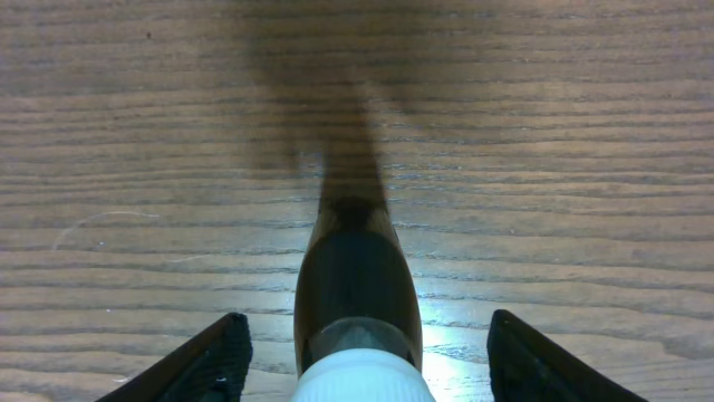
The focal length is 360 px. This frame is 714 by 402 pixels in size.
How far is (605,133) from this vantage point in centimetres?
15.8

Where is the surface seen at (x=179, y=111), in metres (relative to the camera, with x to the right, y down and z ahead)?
(-0.076, -0.038, 0.152)

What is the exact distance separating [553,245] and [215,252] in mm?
157

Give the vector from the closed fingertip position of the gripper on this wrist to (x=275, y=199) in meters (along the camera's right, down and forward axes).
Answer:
(-0.037, -0.035, 0.066)

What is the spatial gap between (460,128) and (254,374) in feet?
0.502

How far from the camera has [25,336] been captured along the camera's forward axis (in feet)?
0.568

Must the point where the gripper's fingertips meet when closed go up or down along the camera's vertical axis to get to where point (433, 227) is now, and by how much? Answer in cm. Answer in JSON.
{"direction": "up", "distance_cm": 2.2}

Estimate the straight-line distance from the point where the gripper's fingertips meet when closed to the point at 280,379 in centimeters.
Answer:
10.8

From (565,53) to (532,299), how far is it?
112 millimetres

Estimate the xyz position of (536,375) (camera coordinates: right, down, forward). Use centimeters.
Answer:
(3.4, 3.3, 6.9)

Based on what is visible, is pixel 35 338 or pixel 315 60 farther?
pixel 35 338

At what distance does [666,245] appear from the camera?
16.9cm

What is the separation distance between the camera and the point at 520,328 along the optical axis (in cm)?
8.0

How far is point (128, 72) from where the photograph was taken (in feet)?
0.488

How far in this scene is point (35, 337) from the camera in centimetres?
17.3

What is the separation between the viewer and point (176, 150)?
0.156 m

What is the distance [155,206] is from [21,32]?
0.085 meters

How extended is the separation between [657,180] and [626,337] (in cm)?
8.0

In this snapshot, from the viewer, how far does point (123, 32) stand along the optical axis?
0.145m

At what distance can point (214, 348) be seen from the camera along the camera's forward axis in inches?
2.98

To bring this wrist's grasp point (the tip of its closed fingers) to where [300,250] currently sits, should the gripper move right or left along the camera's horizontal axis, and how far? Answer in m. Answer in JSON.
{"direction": "left", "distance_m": 0.026}

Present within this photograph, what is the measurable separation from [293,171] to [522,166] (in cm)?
10.1

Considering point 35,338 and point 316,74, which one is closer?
point 316,74

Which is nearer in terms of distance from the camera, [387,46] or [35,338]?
[387,46]

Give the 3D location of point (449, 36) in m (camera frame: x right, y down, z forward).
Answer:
(0.037, -0.068, 0.148)
